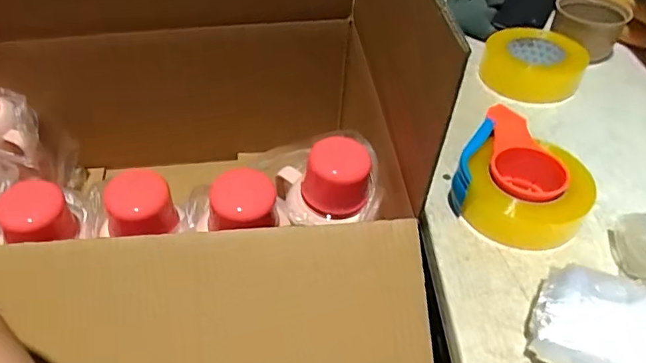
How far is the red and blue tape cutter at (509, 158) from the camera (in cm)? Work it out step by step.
Edges: (452, 178), (569, 178)
Real span parallel to the image plane ≈ 13.5 cm
Apparent span = 569 - 452 = 117 px
Focal length ≈ 510 px
Distance from the camera = focal length · real span / apparent span = 510 · 13.5 / 117 = 58.8 cm
